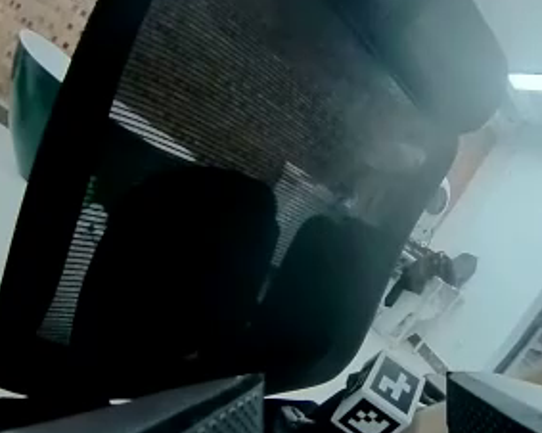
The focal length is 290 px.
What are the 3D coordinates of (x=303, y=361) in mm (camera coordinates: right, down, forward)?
(40, 211, 395)

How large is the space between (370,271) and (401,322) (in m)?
2.225

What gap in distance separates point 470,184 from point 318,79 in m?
3.226

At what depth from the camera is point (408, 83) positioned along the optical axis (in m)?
0.323

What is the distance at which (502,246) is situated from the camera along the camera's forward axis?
6.809ft

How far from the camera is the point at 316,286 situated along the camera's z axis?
0.359m

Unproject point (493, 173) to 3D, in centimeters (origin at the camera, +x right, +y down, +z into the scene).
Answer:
(232.9, -51.9, 248.4)

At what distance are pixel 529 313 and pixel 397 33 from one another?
2.572 meters

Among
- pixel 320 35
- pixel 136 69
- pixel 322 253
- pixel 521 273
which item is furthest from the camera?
pixel 521 273

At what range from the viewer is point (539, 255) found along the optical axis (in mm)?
1733

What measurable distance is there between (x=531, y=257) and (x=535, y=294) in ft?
1.110

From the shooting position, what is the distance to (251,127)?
271 mm

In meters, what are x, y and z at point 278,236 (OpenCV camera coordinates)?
(0.008, 0.022, 0.316)

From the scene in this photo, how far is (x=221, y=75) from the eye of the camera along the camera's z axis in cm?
24.5

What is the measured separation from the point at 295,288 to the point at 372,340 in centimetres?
225.2

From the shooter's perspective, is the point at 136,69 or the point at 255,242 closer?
the point at 136,69

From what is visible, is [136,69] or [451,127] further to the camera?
[451,127]

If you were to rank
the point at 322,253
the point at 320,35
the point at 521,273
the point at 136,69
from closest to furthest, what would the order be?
the point at 136,69, the point at 320,35, the point at 322,253, the point at 521,273

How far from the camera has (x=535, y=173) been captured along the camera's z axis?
203.9cm

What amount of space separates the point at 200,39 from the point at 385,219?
0.313m

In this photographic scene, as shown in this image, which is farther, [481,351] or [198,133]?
[481,351]

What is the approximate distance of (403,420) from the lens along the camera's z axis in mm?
226

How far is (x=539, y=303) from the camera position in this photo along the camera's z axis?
163.4cm
